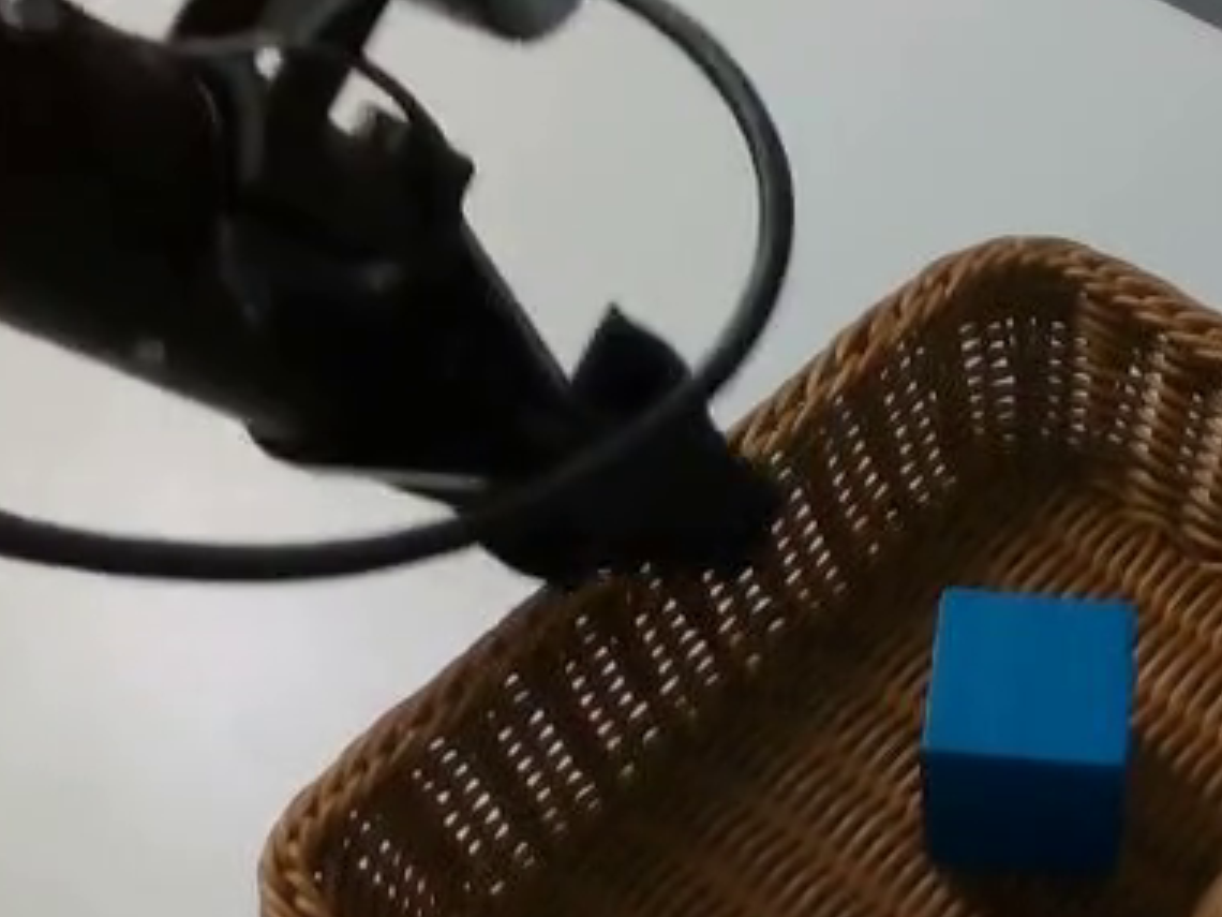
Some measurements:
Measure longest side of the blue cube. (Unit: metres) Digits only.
0.071

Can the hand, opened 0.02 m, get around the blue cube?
no

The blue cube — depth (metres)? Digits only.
0.480

